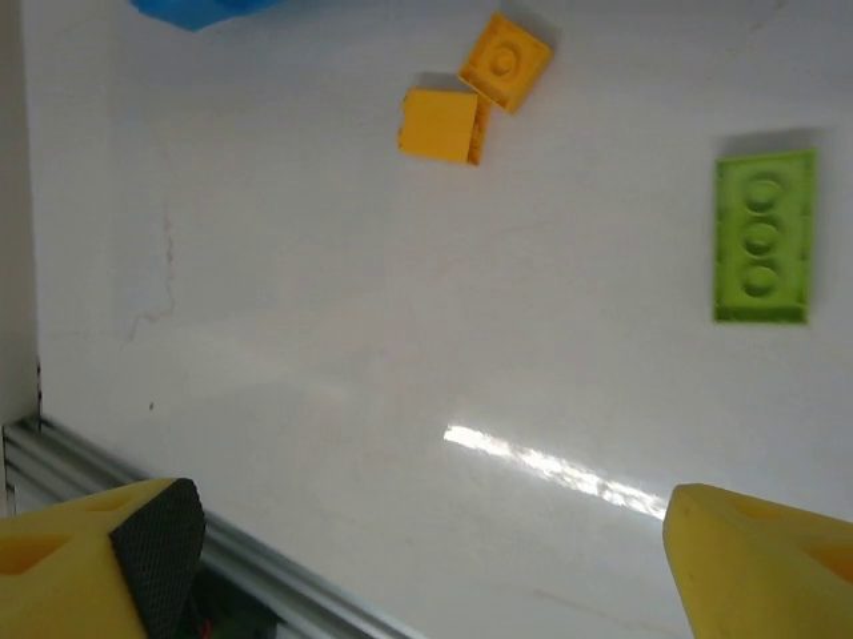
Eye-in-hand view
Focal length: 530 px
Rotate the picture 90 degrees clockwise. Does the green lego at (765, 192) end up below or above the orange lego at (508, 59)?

Below.

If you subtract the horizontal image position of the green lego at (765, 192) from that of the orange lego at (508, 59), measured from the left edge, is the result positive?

No.

